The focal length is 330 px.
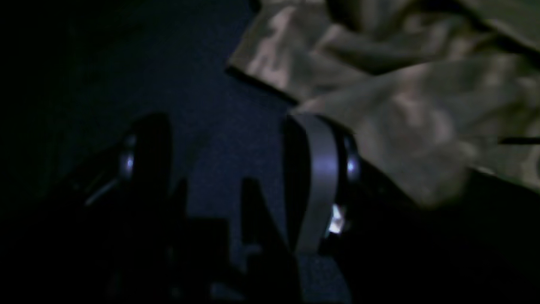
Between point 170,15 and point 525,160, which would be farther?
point 170,15

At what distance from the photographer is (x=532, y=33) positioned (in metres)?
0.227

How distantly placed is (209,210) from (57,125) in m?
0.171

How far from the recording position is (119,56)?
0.991ft

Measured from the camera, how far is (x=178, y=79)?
0.282 meters

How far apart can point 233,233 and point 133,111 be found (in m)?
0.141

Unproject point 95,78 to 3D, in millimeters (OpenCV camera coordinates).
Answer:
(-166, -69, 294)

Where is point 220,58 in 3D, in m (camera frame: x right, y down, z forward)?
(-0.044, -0.082, 0.285)

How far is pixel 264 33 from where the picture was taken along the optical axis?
26.7cm

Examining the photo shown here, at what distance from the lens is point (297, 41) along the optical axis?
26.0 cm

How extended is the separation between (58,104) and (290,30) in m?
0.221

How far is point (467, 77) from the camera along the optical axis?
226 millimetres

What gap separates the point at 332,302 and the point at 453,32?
0.196 m

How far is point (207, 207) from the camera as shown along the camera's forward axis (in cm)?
22.8

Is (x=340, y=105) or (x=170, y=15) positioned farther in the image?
(x=170, y=15)

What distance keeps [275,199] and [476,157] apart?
0.128m

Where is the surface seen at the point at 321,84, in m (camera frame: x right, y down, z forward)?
(0.037, -0.050, 0.248)

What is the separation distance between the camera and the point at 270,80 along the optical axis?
257 millimetres

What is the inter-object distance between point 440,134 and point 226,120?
0.147 metres

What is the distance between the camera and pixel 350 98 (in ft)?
0.730
